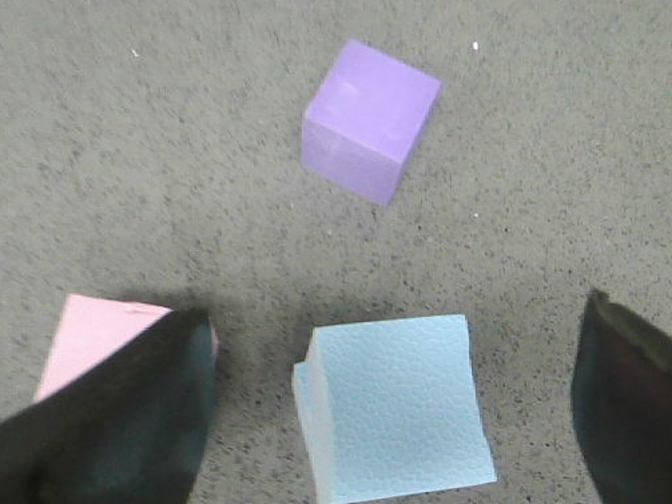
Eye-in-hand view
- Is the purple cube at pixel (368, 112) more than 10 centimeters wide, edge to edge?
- No.
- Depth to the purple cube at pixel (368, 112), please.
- About 14.0 inches.
